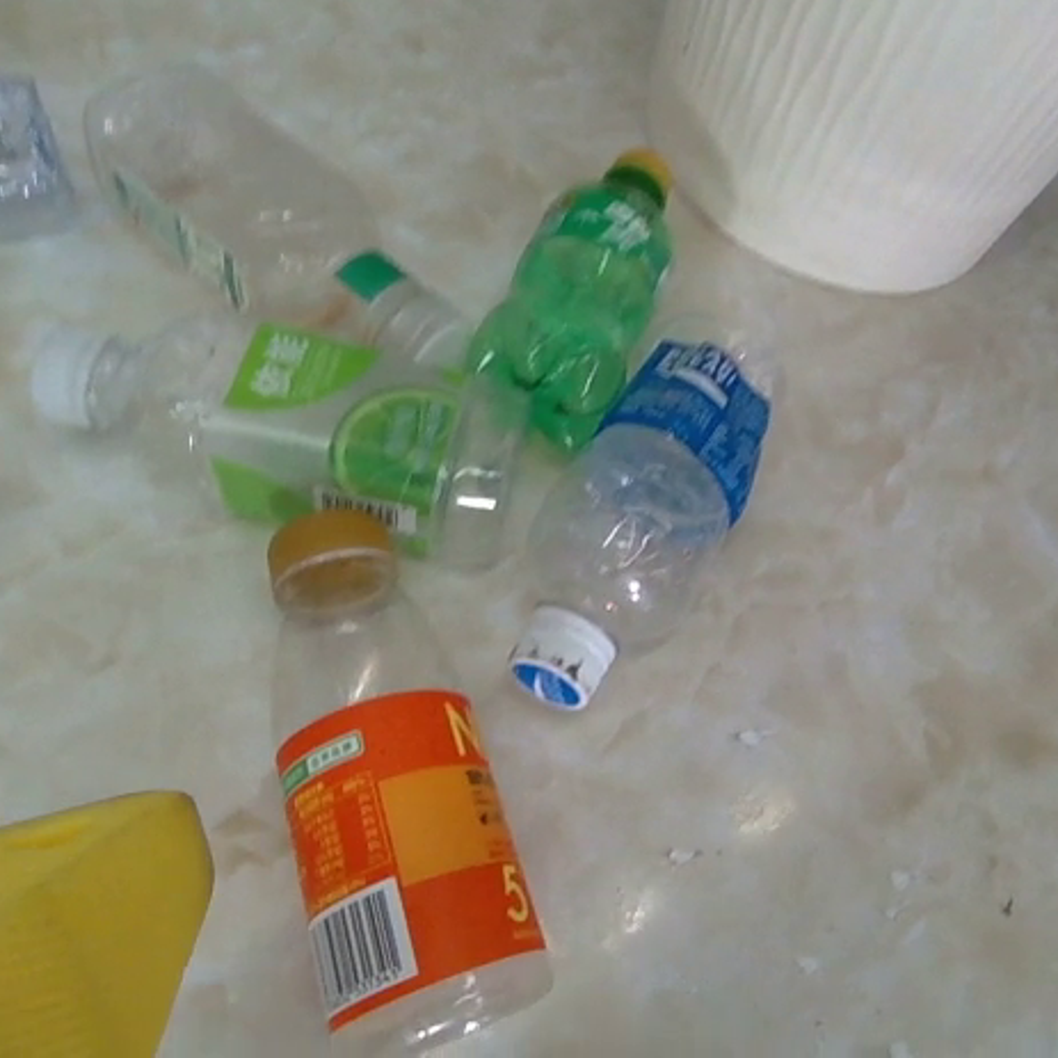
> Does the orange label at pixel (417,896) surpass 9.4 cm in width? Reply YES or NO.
NO
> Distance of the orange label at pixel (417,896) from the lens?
~22.3 cm
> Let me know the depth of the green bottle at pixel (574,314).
~34.3 cm
